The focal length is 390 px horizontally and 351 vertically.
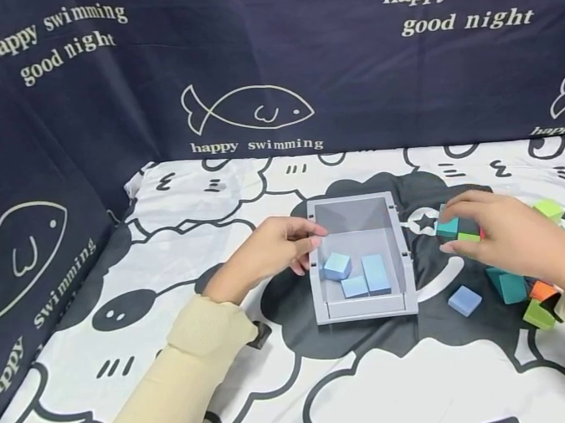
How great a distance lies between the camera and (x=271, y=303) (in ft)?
1.81

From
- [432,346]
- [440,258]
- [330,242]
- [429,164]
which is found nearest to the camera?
[432,346]

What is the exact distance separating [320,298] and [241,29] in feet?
1.42

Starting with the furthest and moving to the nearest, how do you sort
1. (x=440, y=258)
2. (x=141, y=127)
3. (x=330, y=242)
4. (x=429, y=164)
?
(x=141, y=127)
(x=429, y=164)
(x=330, y=242)
(x=440, y=258)

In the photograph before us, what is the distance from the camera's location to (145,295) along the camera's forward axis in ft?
1.97

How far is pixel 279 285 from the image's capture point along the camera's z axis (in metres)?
0.57

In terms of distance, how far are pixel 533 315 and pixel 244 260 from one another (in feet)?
1.13

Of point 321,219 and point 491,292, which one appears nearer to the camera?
point 491,292

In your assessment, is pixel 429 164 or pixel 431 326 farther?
pixel 429 164

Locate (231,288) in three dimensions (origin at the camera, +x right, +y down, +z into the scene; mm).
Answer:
(-51, 88, 428)

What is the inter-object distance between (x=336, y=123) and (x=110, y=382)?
517 mm

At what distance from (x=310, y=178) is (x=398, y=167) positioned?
0.16 m

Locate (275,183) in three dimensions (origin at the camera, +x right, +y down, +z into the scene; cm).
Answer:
(-1.2, -5.6, 72.3)

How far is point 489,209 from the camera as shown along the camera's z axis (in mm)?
371

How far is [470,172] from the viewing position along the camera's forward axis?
648 mm

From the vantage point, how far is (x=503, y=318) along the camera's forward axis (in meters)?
0.46

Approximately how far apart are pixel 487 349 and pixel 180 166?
632 millimetres

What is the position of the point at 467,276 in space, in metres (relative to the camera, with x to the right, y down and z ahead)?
(0.248, 0.097, 0.511)

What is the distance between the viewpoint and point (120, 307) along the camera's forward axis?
597 millimetres

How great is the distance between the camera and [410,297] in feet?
1.52

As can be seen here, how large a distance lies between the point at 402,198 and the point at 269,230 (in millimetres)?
279

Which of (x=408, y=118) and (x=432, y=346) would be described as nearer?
(x=432, y=346)

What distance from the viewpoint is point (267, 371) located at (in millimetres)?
484
